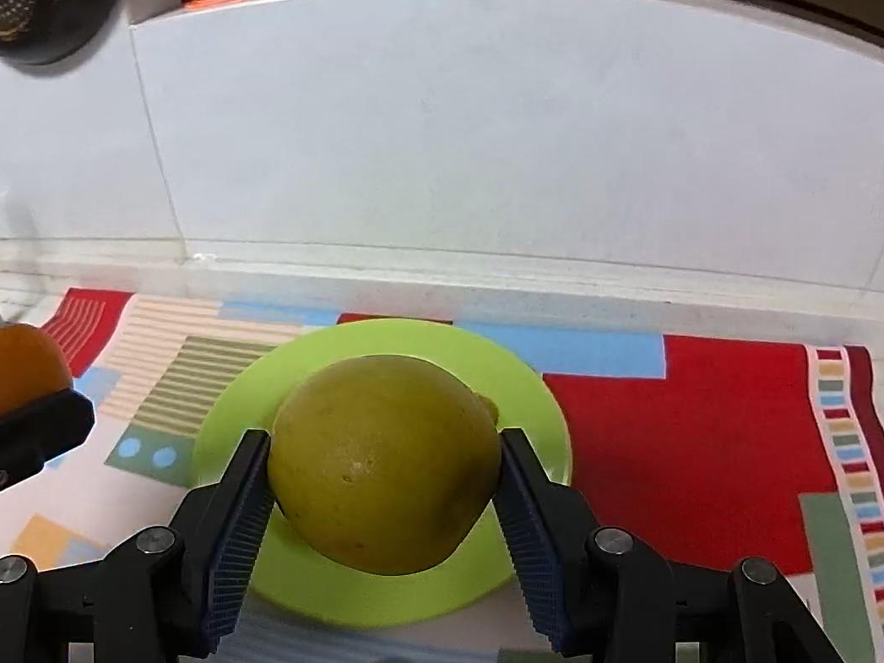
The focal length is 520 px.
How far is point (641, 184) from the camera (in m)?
0.31
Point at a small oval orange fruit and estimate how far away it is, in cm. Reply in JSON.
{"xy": [17, 368], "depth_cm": 12.1}
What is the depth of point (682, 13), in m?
0.23
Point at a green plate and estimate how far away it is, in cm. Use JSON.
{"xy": [302, 582], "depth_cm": 22.5}
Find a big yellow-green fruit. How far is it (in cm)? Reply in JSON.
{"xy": [382, 459], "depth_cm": 9.3}
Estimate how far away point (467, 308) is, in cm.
37.6
